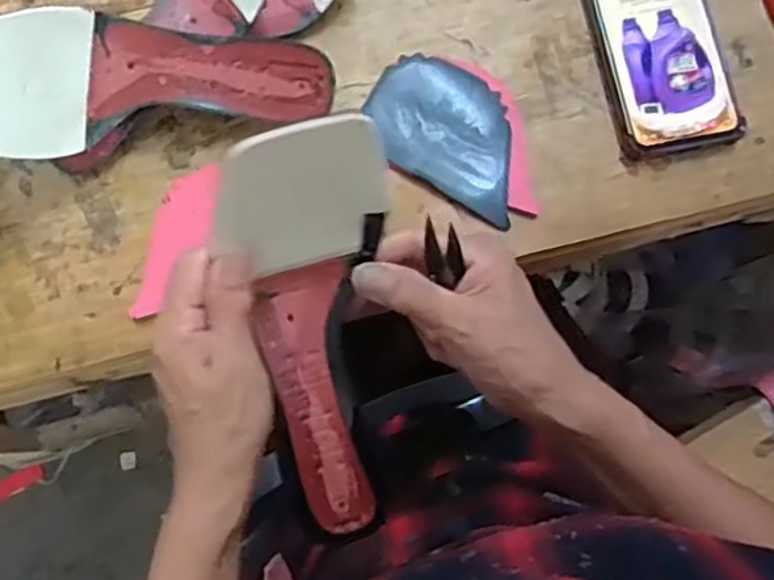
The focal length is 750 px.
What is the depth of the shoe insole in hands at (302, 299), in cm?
39.0
